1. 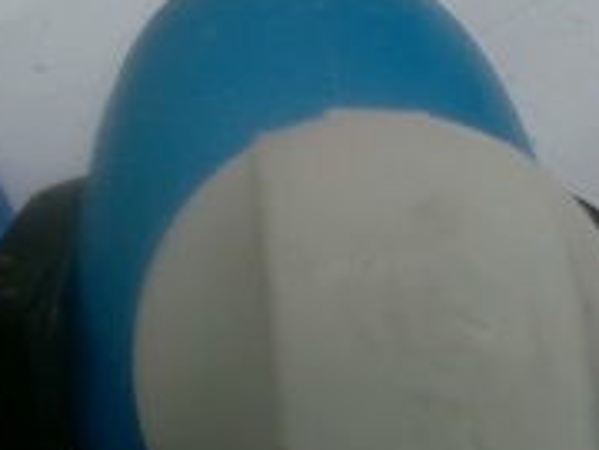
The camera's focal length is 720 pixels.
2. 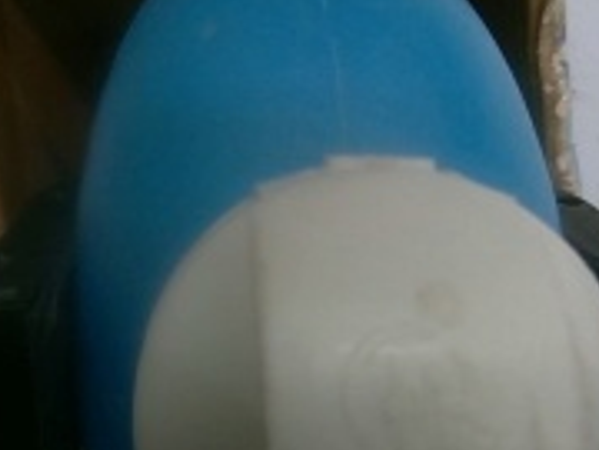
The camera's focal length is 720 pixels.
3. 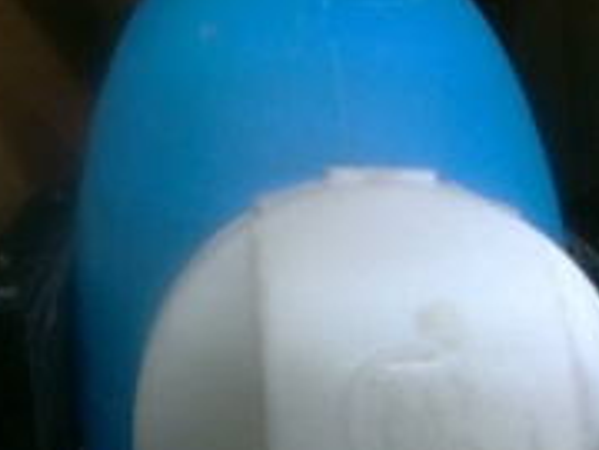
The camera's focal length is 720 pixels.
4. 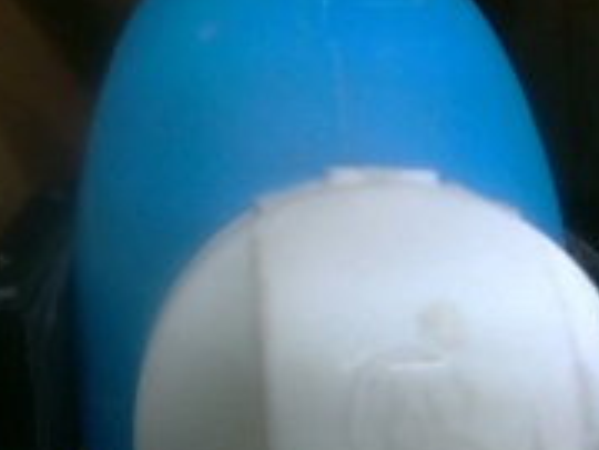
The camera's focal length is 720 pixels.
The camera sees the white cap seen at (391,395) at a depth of 2.1 inches.
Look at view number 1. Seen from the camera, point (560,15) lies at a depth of 18.4 inches.
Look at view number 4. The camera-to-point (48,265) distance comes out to 3.0 inches.
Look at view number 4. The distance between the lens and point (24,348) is 2.6 inches.
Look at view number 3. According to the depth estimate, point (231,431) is 2.2 inches from the camera.
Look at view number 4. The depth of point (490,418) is 2.2 inches.
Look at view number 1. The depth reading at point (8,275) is 2.9 inches.
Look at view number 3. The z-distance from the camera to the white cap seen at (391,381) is 2.1 inches.
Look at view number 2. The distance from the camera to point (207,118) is 2.9 inches.
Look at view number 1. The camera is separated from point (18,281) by 2.9 inches.
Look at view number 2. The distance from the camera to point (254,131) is 2.8 inches.
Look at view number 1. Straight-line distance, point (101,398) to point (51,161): 15.2 inches.
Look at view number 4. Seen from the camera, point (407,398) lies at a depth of 2.1 inches.
